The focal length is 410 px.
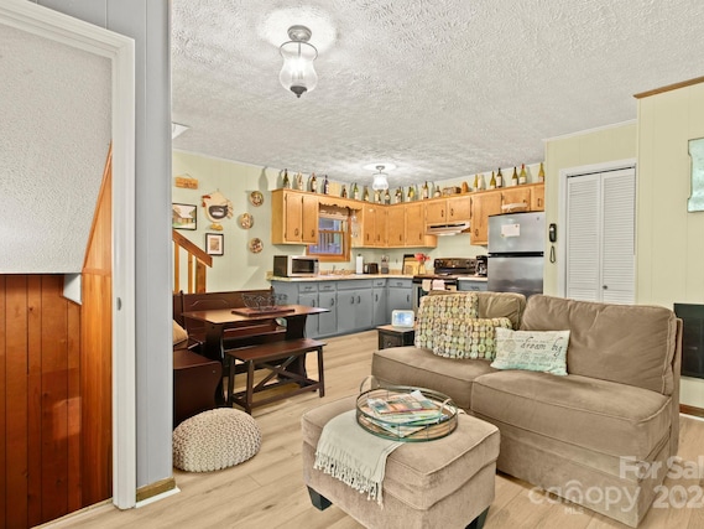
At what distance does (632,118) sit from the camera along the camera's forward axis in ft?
12.7

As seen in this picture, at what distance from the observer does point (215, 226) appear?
5.39 metres

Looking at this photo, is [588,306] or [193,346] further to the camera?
[193,346]

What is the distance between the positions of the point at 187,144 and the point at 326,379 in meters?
3.12

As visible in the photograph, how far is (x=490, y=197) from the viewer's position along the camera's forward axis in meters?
5.90

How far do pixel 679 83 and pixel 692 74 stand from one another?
0.14 m

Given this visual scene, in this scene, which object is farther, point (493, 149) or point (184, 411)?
point (493, 149)

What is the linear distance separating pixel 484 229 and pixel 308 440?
15.6 ft

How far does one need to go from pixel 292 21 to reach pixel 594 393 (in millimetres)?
2567

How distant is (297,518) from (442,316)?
164cm

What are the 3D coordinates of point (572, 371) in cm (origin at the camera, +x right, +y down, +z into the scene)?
(128, 62, 240)

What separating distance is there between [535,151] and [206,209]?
4.17 meters

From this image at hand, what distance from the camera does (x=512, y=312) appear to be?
2889 mm

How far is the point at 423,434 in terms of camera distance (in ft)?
5.43

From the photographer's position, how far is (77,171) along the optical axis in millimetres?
2041

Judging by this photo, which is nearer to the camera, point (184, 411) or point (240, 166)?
point (184, 411)

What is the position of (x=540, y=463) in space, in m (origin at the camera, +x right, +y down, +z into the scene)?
(0.93, 0.99, 2.05)

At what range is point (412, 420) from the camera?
1705mm

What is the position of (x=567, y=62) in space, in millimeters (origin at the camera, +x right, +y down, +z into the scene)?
(1477, -1384, 2833)

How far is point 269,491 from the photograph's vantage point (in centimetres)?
208

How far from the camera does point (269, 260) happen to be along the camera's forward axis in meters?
6.00

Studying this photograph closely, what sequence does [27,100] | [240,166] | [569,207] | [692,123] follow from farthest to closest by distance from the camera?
1. [240,166]
2. [569,207]
3. [692,123]
4. [27,100]

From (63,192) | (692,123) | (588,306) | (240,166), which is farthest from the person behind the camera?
(240,166)
